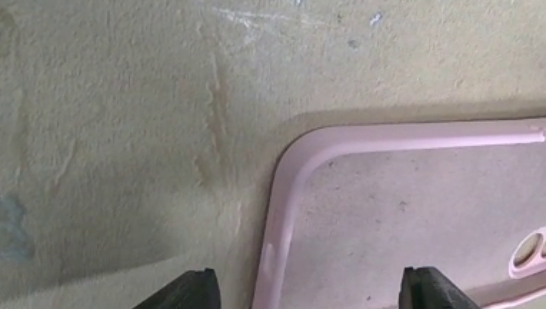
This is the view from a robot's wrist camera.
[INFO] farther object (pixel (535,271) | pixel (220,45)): pixel (535,271)
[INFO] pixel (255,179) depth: 0.16 meters
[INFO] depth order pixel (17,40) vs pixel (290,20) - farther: pixel (290,20)
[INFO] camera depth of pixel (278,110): 0.15 meters
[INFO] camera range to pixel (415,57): 0.16 meters
